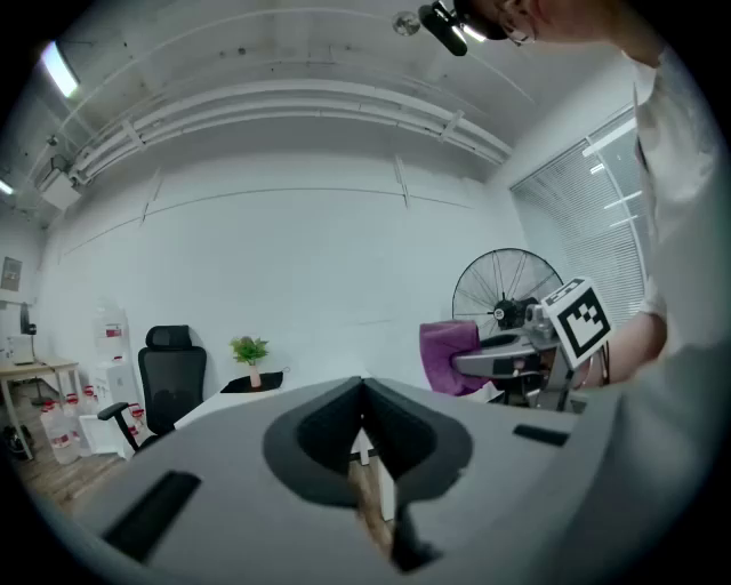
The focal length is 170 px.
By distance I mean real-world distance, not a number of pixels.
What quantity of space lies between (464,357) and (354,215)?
4.387 feet

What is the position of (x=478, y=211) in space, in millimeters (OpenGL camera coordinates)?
(1326, 959, -1715)

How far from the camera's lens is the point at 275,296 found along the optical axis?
3.499 feet

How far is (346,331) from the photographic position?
45.25 inches

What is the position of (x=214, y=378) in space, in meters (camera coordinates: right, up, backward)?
(-1.029, -0.585, -0.870)

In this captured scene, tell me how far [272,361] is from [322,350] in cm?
34.3

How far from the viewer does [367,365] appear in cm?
115.0

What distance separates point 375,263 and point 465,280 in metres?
0.69

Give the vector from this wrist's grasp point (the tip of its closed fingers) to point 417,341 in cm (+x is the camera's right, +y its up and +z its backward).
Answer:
(39.1, -31.9, -116.2)

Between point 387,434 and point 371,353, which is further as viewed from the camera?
point 371,353

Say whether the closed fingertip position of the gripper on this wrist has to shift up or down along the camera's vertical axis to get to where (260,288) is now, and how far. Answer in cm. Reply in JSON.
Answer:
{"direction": "up", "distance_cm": 8.3}

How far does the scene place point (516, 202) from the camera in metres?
1.54

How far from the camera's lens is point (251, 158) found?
1.16 metres

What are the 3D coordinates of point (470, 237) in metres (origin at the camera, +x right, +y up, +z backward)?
(1.092, 0.586, -1.598)

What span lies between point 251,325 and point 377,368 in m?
0.91

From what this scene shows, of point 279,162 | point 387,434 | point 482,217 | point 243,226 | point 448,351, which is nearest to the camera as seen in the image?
point 387,434

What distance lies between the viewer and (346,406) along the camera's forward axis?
86 mm

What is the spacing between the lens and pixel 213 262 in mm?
978

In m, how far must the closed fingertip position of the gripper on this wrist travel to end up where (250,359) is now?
1.03

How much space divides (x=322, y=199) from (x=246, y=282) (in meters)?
0.85

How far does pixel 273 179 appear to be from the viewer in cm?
117.8

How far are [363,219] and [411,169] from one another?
912 mm

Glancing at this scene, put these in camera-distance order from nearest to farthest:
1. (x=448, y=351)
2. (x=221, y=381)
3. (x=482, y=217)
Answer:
1. (x=448, y=351)
2. (x=221, y=381)
3. (x=482, y=217)

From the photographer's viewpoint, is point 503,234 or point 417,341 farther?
point 503,234

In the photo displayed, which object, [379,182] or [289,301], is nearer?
[289,301]

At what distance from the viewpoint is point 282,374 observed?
3.249 ft

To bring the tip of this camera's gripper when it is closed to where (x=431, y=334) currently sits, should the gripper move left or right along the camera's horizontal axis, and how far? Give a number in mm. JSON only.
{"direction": "right", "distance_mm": 74}
